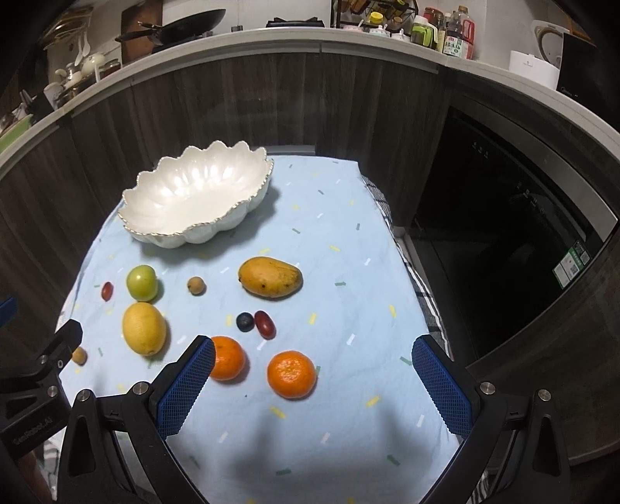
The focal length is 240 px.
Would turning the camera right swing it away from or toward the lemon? away from
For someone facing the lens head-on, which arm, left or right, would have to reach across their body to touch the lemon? left
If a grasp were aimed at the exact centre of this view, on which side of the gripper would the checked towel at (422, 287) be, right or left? right
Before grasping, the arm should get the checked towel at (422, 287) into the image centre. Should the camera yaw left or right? right
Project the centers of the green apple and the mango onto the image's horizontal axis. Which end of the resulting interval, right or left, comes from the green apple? left
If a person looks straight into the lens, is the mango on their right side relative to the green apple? no
